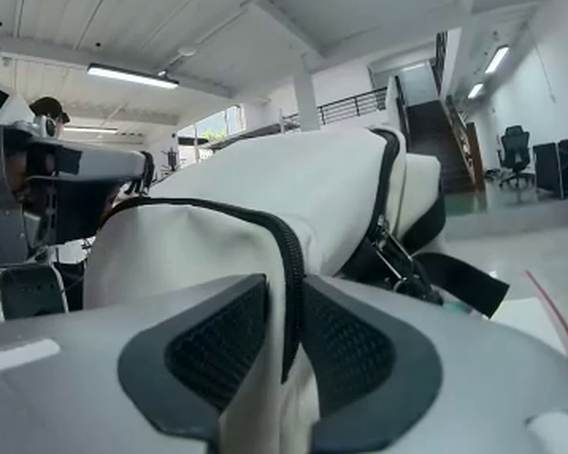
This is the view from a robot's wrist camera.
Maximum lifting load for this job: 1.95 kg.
Input: How far is the zipper seen at x=224, y=210 from where the picture was taken?
Output: roughly 137 mm
Input: In this photo, does the spot at x=286, y=229 lie less than 230 mm from the point the shot was taken from? Return a boolean.
Output: true
Input: I'd like to know which is nearer the camera: the spot at x=500, y=251 or the spot at x=354, y=329.
Output: the spot at x=354, y=329
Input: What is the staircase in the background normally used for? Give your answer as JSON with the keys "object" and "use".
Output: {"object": "staircase", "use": "walking up and down between floors"}
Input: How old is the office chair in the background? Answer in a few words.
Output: I can't tell from the photo.
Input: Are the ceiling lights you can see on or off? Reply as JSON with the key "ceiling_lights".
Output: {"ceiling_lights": "on"}
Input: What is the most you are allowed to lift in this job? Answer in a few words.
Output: 1.95 kg
